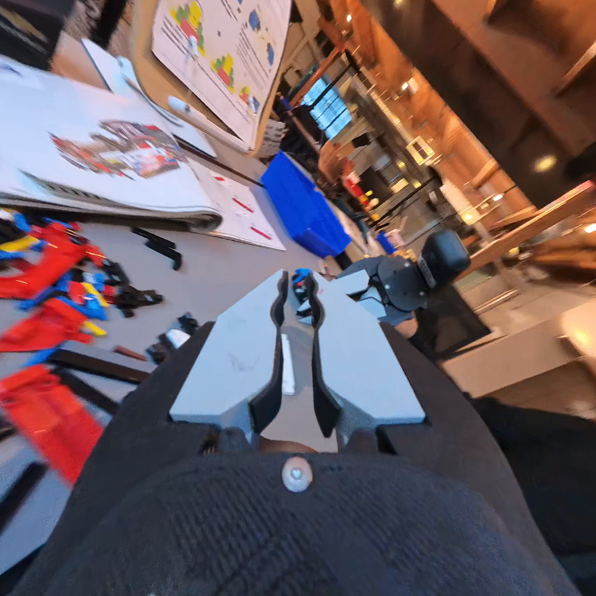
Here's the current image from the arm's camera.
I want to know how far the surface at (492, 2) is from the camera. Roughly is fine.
The depth is 2898mm.
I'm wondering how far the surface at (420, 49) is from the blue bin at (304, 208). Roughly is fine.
approx 4683mm
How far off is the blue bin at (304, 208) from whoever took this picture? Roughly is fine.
664mm or so.
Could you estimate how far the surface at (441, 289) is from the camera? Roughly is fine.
287mm, roughly.
